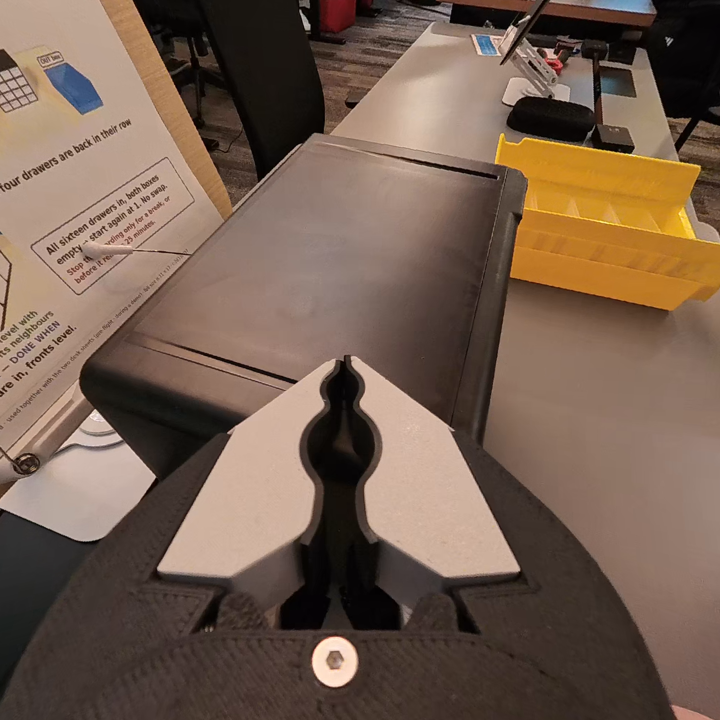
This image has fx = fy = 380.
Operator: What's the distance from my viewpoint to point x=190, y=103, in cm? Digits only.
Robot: 268.9
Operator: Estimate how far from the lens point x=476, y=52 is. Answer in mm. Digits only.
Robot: 1384
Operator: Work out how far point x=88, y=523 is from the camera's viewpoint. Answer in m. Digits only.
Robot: 0.301
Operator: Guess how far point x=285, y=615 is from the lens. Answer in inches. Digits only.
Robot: 10.5
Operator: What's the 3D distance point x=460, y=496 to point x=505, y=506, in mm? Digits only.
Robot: 9
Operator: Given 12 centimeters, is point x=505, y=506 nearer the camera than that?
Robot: Yes
